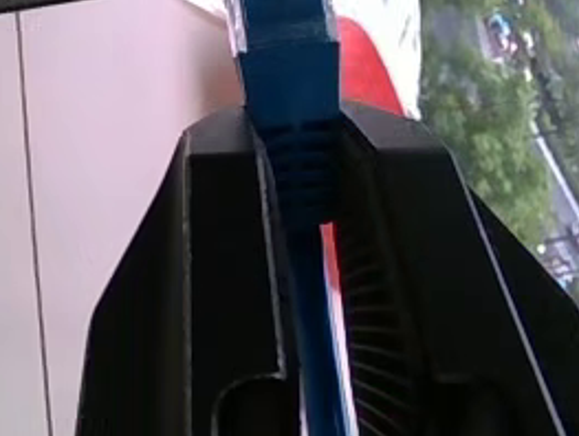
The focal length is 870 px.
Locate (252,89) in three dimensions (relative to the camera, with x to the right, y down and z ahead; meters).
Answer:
(-0.004, -0.013, 0.090)

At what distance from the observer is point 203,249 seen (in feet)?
0.233

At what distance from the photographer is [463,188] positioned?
7.6 cm

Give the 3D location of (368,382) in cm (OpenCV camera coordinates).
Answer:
(0.6, 1.3, 7.6)

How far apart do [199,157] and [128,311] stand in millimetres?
22

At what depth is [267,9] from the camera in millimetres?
89

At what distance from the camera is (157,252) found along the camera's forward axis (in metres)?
0.074

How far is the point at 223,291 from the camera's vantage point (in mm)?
68

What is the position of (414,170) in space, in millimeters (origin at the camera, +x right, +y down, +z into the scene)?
(11, -4, 78)

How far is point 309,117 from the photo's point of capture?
9.1 cm

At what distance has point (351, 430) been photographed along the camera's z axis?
0.093 m

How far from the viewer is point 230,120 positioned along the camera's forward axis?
94 millimetres

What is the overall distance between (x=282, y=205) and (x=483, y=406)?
1.40 inches

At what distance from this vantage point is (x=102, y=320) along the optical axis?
6.8 centimetres
